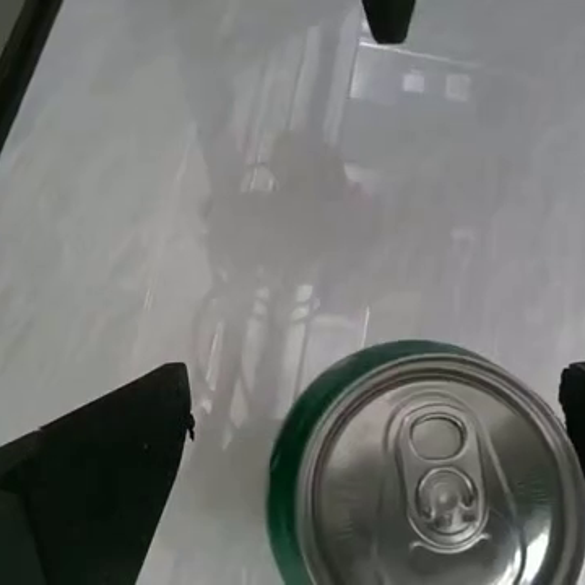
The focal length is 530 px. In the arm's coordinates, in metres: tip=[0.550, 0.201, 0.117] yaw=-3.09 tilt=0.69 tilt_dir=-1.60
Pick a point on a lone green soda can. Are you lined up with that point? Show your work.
Lone green soda can: pixel (426, 473)
Where the gripper would land if it went straight down: (378, 387)
Error right in the picture ≈ 0.010 m
Error up in the picture ≈ -0.018 m
Picture right, in the arm's axes = (cos(yaw), sin(yaw)) = (cos(-3.09), sin(-3.09)) = (-0.999, -0.052)
Picture up, in the arm's axes = (-sin(yaw), cos(yaw)) = (0.052, -0.999)
Move = error right × picture right + error up × picture up = 0.010 × (-0.999, -0.052) + (-0.018) × (0.052, -0.999) = (-0.011, 0.017) m
New position = tip + move = (0.550, 0.201) + (-0.011, 0.017) = (0.539, 0.218) m
Length of the move = √((-0.011)² + 0.017²) = 0.02025 m
Lined up (within 0.02 m)? 0.02025 ≥ 0.02, so no
